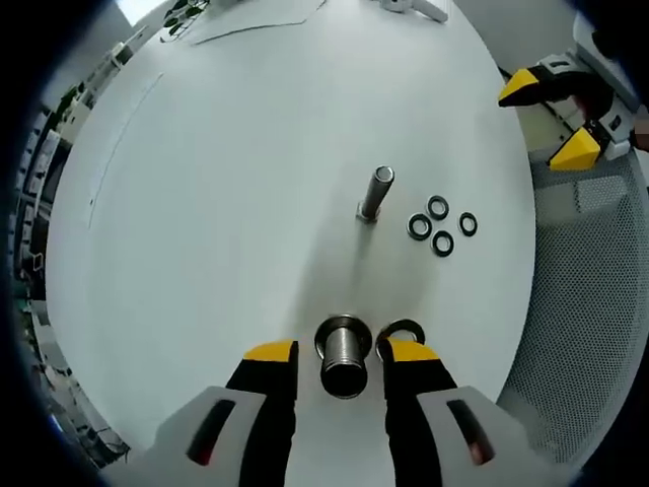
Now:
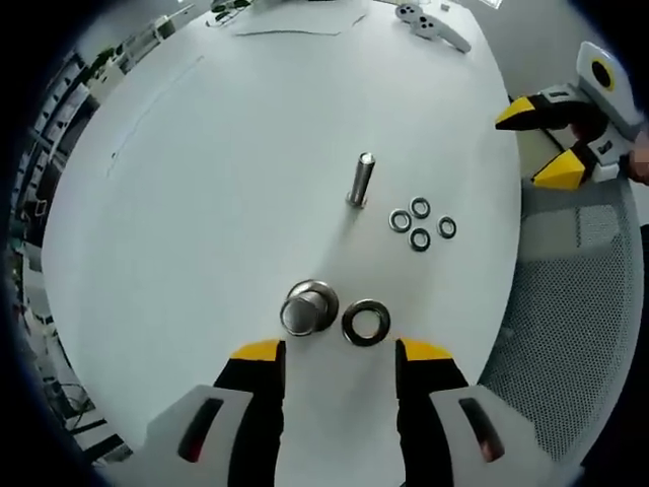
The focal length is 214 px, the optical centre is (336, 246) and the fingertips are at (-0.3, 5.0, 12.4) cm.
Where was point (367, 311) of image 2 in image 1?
[400, 331]
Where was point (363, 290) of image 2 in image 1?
[393, 310]
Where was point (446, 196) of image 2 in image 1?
[458, 189]
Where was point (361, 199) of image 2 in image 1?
[375, 212]
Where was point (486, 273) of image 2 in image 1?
[509, 266]
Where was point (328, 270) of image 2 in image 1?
[352, 296]
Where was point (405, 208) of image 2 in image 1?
[422, 211]
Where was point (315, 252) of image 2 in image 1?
[335, 279]
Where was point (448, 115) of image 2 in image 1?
[443, 95]
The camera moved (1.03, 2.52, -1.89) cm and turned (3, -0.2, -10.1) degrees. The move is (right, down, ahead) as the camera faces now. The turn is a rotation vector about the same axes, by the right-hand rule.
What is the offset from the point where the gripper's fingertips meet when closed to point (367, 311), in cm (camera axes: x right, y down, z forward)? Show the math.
Same point in image 1: (400, 331)
Lens distortion: too large to triangulate
Estimated depth ≈ 15.4 cm
Right of the camera ≈ 2.3 cm
Down from the camera ≈ 4.9 cm
From the fingertips = (right, down, depth) - fingertips = (2.3, 4.9, 15.4) - (-0.3, 5.0, 12.4) = (2.6, -0.1, 3.0) cm
Between the fingers? no
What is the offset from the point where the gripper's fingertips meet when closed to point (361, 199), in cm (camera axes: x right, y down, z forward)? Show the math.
Same point in image 1: (375, 212)
Lens distortion: small
Without the rotation = (375, 212) rotated by (-3, 0.2, 10.1) degrees = (380, 231)
Parallax in y = 231 - 199 = 32 px
Pixels from centre = 231 - 246 = -15 px
Depth = (focal length · move down - pixels from centre · move ahead) / parallax = (214 · 2.52 - (-15) · (-1.89)) / 32 = (539.28 - 28.35) / 32 = 510.93 / 32 = 16.0 cm
Right of the camera = (x - centre x) · depth / focal length = (361 - 336) · 16.0 / 214 = 1.9 cm
Down from the camera = (y - centre y) · depth / focal length = (199 - 246) · 16.0 / 214 = -3.5 cm
From the fingertips = (right, down, depth) - fingertips = (1.9, -3.5, 16.0) - (-0.3, 5.0, 12.4) = (2.2, -8.5, 3.6) cm
Between the fingers? no
